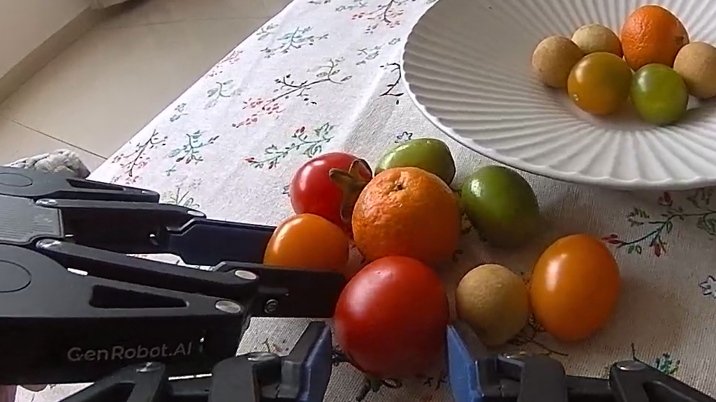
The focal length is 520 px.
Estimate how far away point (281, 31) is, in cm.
39.8
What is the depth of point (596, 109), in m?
0.211
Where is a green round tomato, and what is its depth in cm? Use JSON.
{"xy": [659, 92], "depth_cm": 19.0}
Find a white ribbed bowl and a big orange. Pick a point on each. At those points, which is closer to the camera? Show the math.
White ribbed bowl: pixel (465, 61), depth ≈ 23.9 cm
Big orange: pixel (407, 212), depth ≈ 17.5 cm
Compare the depths: 17.5 < 23.9
Closer to the camera: big orange
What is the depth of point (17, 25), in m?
1.646
